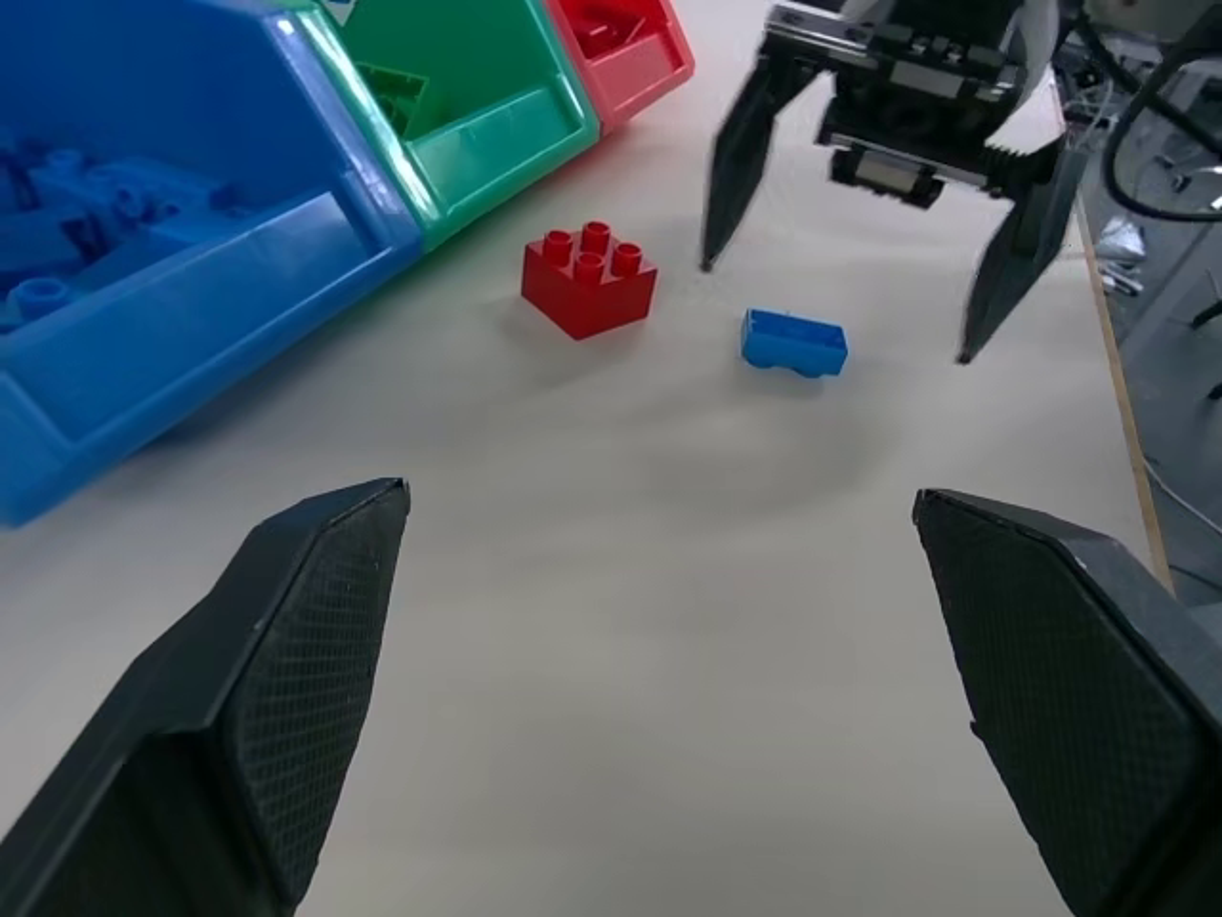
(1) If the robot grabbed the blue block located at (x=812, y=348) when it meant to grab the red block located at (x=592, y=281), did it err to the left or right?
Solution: Right
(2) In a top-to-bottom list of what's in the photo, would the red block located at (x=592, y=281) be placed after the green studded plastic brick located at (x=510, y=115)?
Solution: Yes
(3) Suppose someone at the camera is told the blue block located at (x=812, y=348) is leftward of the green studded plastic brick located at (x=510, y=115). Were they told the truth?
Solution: No
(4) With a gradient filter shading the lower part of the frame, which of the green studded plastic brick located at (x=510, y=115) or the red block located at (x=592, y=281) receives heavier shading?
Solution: The red block
